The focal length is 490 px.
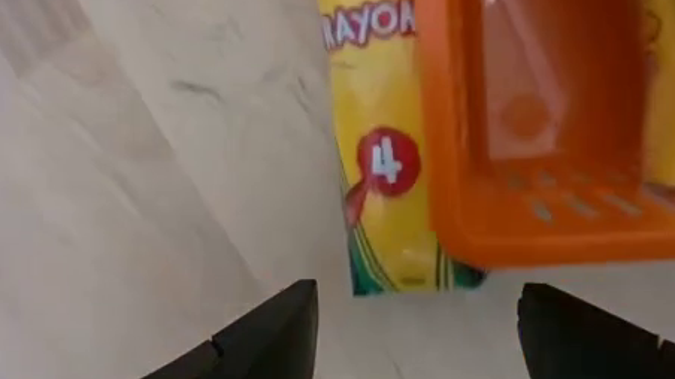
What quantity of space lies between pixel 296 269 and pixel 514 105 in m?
0.076

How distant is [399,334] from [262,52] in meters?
0.089

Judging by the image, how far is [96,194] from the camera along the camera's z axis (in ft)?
0.482

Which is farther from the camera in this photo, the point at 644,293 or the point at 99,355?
the point at 99,355

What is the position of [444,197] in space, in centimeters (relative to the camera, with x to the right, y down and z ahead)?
(1.7, 0.1, 7.7)

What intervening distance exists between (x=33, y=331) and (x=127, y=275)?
0.127 ft

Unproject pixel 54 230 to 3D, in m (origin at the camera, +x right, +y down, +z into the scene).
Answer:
(-0.085, 0.013, 0.151)

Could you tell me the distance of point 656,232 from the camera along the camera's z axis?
0.238ft

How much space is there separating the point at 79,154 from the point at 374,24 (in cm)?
9.7

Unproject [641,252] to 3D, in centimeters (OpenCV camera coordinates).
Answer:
(4.9, 1.0, 7.3)

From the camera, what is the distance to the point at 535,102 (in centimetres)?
12.3

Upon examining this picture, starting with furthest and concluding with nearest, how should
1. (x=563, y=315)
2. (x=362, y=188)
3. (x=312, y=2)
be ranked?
(x=312, y=2) → (x=362, y=188) → (x=563, y=315)

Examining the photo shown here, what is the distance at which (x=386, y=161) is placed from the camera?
0.105 meters

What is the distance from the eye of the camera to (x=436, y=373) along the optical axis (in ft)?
0.452

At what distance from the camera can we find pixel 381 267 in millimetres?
112

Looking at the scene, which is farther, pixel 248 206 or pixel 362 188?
pixel 248 206

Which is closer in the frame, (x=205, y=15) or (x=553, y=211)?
(x=553, y=211)

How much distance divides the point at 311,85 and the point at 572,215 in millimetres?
77

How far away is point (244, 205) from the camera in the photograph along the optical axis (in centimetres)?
14.1

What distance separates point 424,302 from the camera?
136mm

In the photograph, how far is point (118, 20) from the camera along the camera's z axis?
0.458 feet

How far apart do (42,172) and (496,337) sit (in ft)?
0.467

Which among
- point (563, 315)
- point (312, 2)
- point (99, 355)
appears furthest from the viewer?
point (99, 355)
